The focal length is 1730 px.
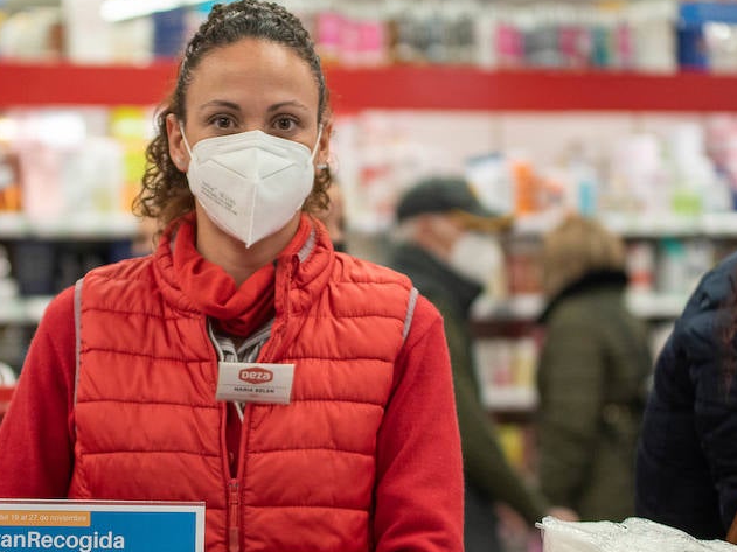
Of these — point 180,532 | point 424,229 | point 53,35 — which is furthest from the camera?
point 53,35

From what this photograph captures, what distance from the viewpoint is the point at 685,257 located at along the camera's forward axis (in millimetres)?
9465

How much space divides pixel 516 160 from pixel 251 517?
277 inches

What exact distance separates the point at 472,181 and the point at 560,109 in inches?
34.5

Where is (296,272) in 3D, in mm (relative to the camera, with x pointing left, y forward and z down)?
(97, 2323, -5)

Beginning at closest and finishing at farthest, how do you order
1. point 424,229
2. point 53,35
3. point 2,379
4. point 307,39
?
point 307,39 → point 2,379 → point 424,229 → point 53,35

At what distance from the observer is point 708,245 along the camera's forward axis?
9.74m

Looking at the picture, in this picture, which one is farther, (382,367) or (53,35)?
(53,35)

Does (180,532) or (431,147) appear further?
(431,147)

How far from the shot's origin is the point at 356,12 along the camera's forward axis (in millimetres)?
9283

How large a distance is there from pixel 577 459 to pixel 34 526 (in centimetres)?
401

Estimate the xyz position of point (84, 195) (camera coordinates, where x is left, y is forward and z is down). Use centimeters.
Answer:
(135, 820, -39)

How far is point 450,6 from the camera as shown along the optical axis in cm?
960

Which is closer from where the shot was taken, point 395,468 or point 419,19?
point 395,468

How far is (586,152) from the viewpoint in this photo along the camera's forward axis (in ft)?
31.1

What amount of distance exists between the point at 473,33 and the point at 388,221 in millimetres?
1418

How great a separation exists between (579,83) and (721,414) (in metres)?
7.01

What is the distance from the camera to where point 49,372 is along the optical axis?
92.1 inches

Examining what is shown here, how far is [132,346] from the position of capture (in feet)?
7.48

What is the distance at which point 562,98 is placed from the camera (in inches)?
373

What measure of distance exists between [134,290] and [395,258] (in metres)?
2.79

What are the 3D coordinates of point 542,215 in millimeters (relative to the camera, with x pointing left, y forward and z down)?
(-880, 8944, -308)

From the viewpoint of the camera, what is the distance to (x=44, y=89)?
8306 mm
